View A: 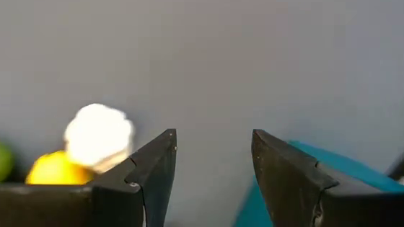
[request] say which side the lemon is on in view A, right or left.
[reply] Left
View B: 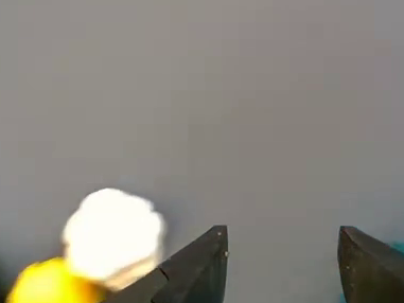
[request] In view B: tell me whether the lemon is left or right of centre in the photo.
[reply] Left
